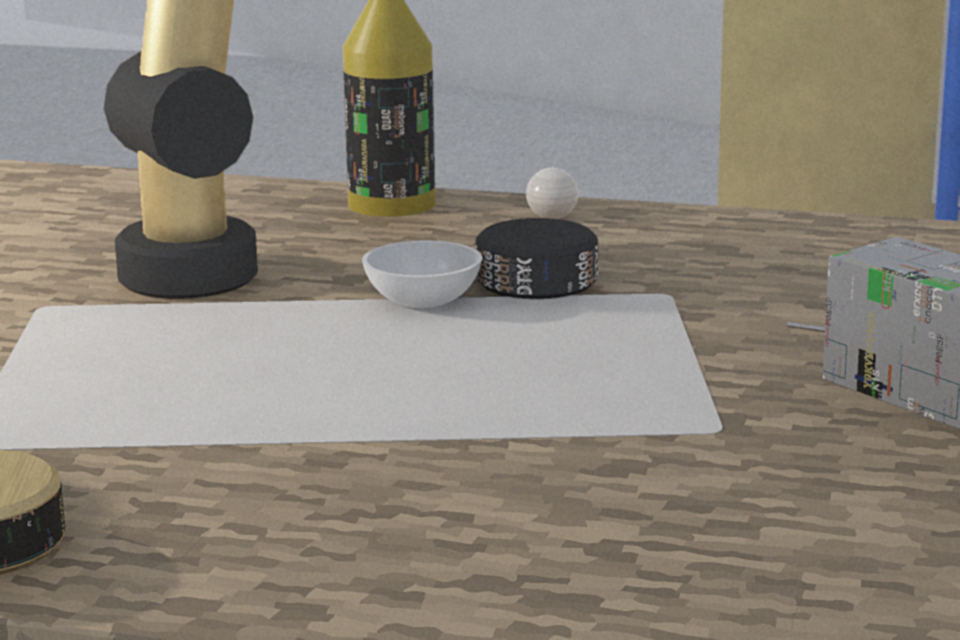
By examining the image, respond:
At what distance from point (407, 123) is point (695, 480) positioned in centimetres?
54.2

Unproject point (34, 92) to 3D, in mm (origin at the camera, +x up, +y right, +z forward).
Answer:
(652, -1277, 5604)

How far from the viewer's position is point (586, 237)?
1.34 m

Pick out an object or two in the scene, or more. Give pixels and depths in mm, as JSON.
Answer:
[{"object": "ball", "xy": [552, 193], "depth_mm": 1485}]

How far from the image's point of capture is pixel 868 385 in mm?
1153

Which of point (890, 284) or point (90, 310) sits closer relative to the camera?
point (890, 284)

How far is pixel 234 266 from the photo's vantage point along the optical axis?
1.35m

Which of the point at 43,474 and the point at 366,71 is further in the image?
the point at 366,71

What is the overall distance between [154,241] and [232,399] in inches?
8.91

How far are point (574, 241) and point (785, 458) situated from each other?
311mm

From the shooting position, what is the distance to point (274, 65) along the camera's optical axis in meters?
5.92

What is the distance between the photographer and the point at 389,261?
1346 millimetres

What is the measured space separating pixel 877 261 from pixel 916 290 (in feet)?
0.14

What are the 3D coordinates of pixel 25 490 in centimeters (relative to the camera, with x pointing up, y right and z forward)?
(-8.3, -22.2, 95.6)

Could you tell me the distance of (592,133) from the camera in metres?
5.07

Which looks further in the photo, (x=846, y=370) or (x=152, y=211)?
(x=152, y=211)

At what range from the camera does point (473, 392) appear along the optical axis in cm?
116.6

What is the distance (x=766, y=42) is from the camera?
267.3cm
